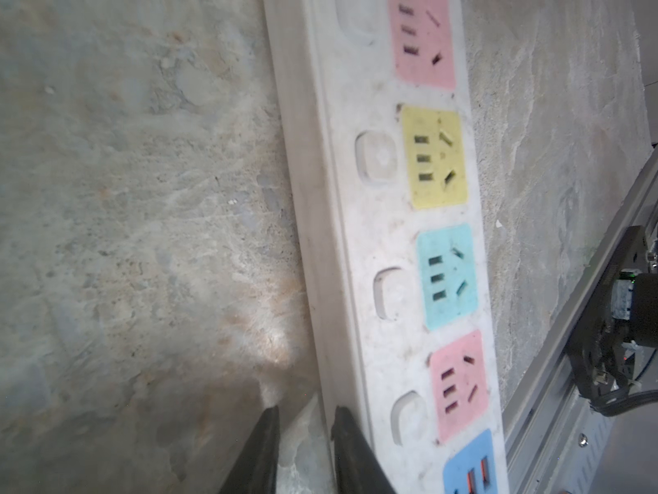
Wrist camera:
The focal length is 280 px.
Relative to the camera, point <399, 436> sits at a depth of 3.7 inches.
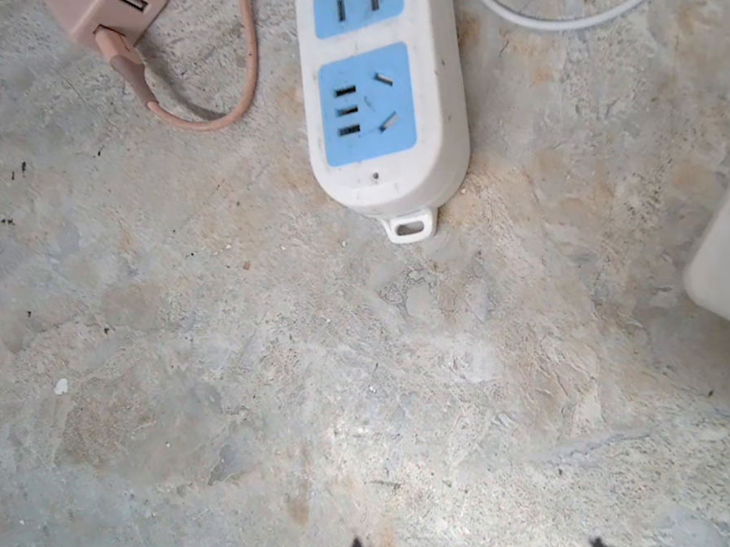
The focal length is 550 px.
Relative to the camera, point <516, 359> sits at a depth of 7.5 inches.
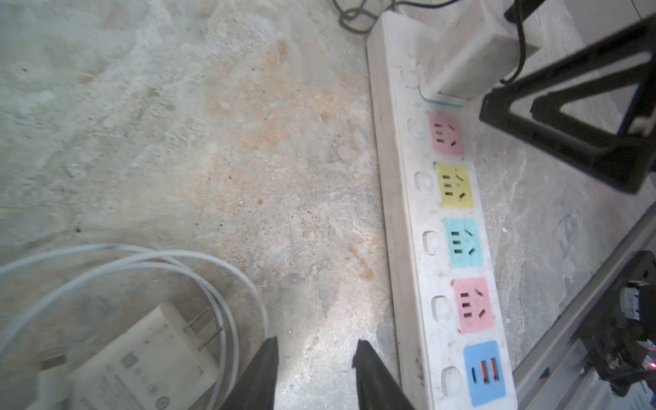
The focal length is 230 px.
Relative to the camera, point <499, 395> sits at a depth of 6.4 inches.
